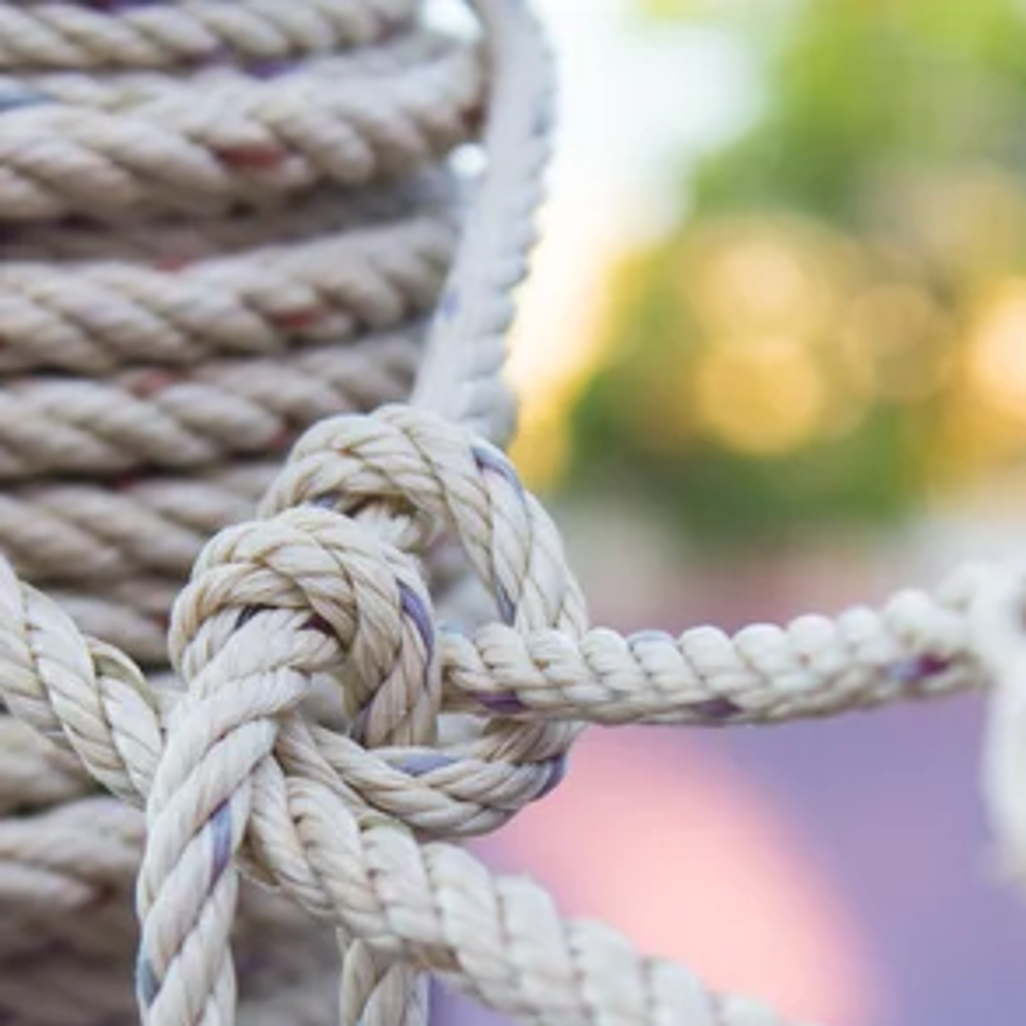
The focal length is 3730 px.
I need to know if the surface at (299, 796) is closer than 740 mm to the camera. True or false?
True.
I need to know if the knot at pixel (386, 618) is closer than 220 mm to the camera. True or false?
False.
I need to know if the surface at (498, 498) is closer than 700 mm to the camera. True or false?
True.
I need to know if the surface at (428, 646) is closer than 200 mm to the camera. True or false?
False.
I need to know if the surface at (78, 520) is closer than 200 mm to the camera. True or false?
False.
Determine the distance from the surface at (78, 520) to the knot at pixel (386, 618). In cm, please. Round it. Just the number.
5
